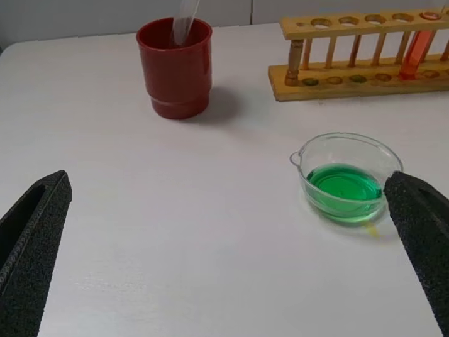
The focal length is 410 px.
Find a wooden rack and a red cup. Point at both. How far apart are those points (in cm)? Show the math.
Wooden rack: pixel (306, 80), depth ≈ 50.0 cm
Red cup: pixel (177, 71), depth ≈ 42.7 cm
Offset in the image plane ≈ 15.7 cm
Depth offset = 50.0 − 42.7 = 7.3 cm
Total distance = √(offset in the image plane² + depth offset²) = √(15.7² + 7.3²) = 17.3 cm
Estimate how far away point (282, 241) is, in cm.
34.7
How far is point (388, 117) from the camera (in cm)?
45.4
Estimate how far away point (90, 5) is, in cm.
61.5
